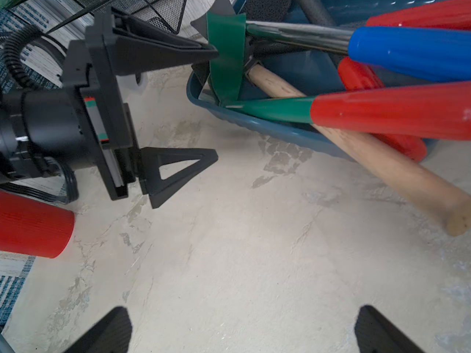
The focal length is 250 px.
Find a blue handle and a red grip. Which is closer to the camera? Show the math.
Blue handle: pixel (435, 54), depth ≈ 15.0 cm
Red grip: pixel (448, 111), depth ≈ 11.8 cm
Compare the depths: 11.8 < 15.0
Closer to the camera: red grip
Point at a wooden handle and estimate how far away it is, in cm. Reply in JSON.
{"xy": [435, 197], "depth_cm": 13.5}
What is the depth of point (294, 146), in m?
0.346
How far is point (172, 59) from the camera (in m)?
0.169
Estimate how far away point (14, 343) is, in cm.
52.0
